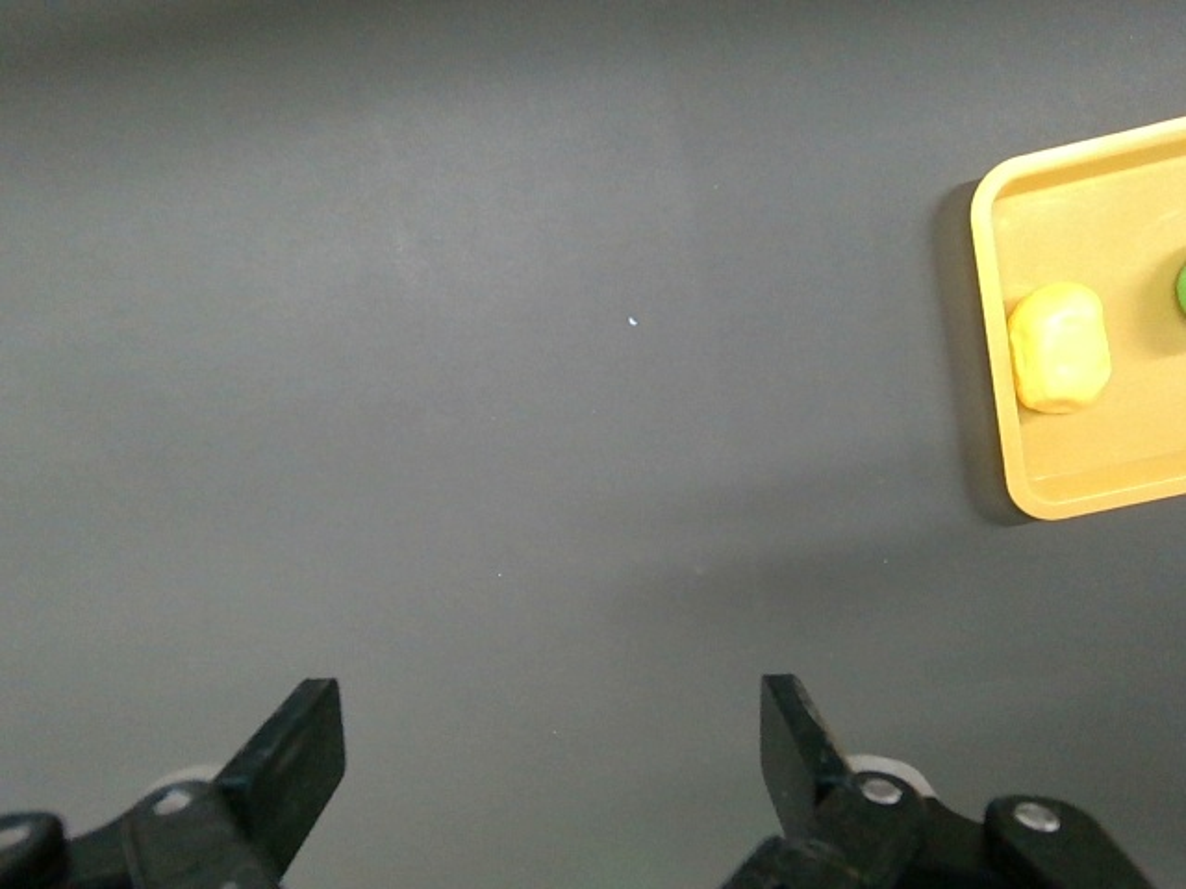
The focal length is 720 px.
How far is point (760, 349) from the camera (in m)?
0.54
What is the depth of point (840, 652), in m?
0.58
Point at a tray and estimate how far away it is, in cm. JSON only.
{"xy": [1112, 475], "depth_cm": 54.1}
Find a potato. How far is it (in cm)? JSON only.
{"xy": [1057, 347], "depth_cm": 48.4}
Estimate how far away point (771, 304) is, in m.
0.53
